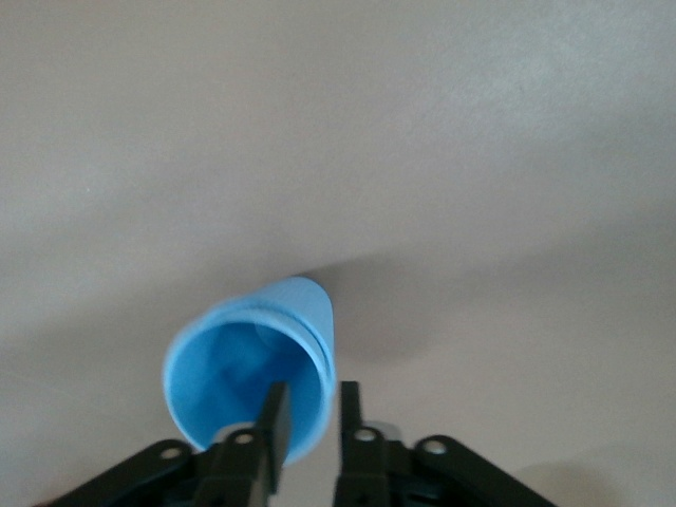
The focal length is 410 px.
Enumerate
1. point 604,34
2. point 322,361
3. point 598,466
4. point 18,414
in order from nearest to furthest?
point 322,361 < point 604,34 < point 598,466 < point 18,414

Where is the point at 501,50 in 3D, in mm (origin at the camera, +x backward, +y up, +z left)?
(-273, 138, -108)

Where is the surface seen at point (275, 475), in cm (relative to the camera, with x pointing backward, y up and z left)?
(-12.9, -7.0, 2.1)

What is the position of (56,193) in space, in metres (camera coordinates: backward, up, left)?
(-0.321, 0.049, 0.225)

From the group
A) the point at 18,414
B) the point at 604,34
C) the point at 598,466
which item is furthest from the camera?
the point at 18,414

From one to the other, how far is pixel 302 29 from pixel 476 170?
0.516 feet

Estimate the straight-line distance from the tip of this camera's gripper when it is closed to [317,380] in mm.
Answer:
70

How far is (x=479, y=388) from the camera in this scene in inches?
12.48

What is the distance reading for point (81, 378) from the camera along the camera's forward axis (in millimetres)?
352

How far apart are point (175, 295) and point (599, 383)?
335 millimetres

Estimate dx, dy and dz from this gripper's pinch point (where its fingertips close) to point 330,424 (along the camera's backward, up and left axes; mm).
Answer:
(-163, -76, -2)

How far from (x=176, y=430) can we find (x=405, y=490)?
0.30 metres

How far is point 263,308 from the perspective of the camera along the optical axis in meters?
0.19

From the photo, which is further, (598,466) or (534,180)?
(598,466)

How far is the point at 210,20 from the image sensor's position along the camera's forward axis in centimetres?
28.8

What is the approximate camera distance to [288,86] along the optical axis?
0.954 ft

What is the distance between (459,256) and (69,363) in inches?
13.37

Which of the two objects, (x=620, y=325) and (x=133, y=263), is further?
(x=133, y=263)

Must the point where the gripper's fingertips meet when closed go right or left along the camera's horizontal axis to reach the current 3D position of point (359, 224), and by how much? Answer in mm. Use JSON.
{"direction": "right", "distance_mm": 25}

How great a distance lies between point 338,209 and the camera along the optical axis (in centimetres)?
30.3

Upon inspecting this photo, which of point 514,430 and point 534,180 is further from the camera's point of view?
point 514,430

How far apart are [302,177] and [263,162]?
0.03m

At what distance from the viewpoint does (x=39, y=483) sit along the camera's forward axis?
0.38m

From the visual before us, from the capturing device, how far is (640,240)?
0.28 meters

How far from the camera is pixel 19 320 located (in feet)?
1.12

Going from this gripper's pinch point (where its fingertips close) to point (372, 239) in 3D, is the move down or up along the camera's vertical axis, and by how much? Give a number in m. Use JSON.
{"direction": "up", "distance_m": 0.072}

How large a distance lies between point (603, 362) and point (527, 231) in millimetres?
116
